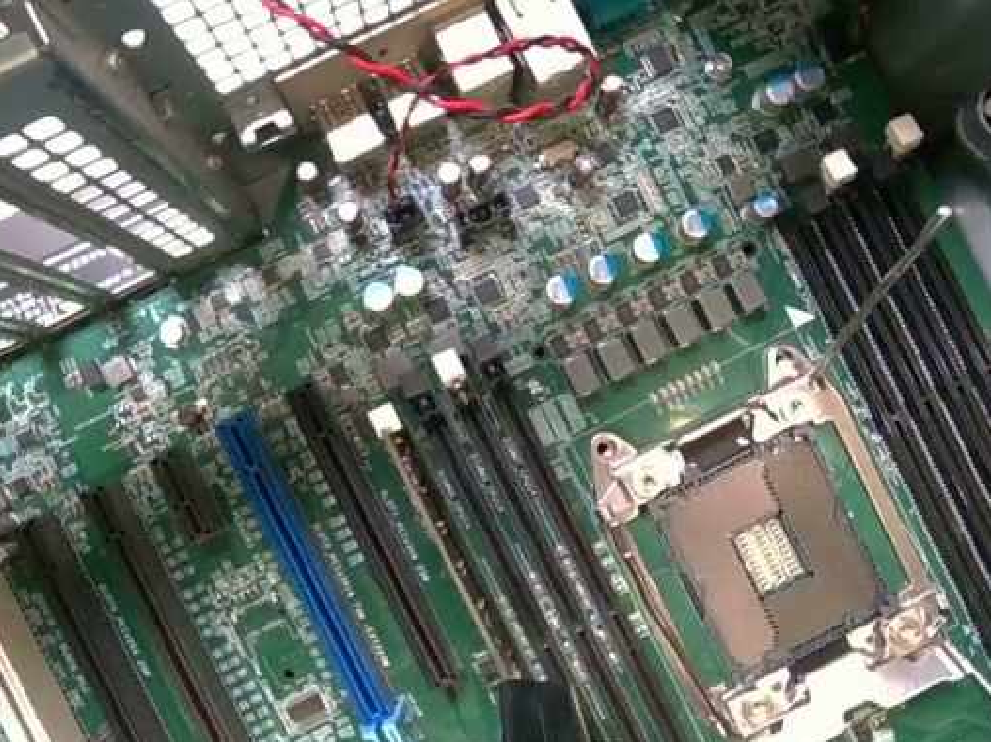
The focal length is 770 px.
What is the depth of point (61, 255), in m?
0.173
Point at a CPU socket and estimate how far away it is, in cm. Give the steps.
Location: (778, 553)
Endpoints: (705, 423), (857, 714)
Span in pixels = √((857 − 705)² + (714 − 423)²) = 328 px
Actual span ≈ 8.9 cm
Depth = focal length × actual span ÷ span in pixels = 770 × 8.9 ÷ 328 = 20.9 cm
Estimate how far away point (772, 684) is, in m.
0.215
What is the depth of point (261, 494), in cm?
20.4
